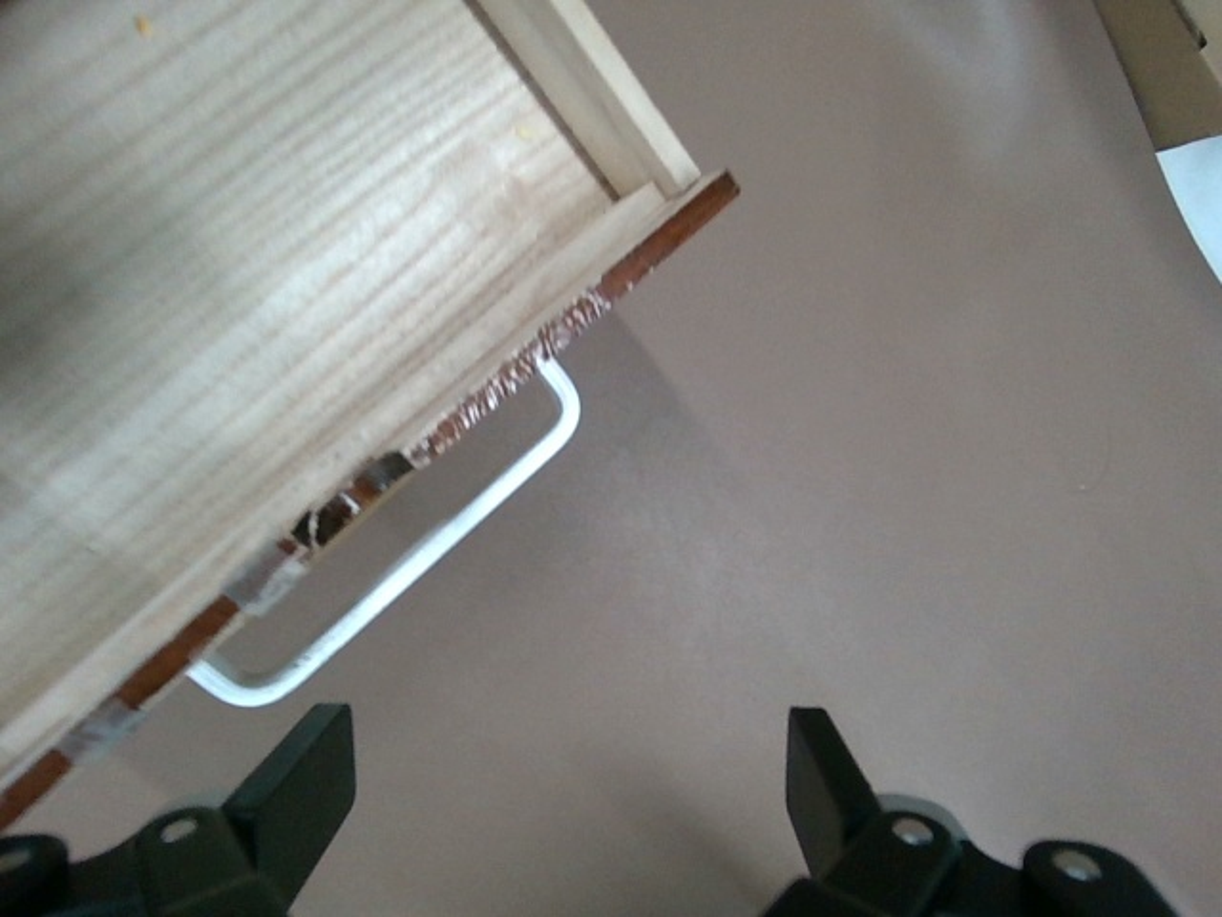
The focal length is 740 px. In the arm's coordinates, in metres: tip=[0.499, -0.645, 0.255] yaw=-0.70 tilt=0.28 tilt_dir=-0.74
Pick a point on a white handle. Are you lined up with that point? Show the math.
White handle: at (243, 688)
Going straight down, the gripper lands at: (469, 536)
Error right in the picture ≈ -0.090 m
Error up in the picture ≈ -0.020 m
Picture right, in the arm's axes = (cos(yaw), sin(yaw)) = (cos(-0.70), sin(-0.70)) = (0.765, -0.644)
Picture up, in the arm's axes = (-sin(yaw), cos(yaw)) = (0.644, 0.765)
Move = error right × picture right + error up × picture up = -0.090 × (0.765, -0.644) + (-0.020) × (0.644, 0.765) = (-0.082, 0.043) m
Target = tip + move = (0.499, -0.645) + (-0.082, 0.043) = (0.417, -0.602) m
Distance to move = √((-0.082)² + 0.043²) = 0.093 m
Lined up (within 0.02 m)? 0.093 ≥ 0.02, so no
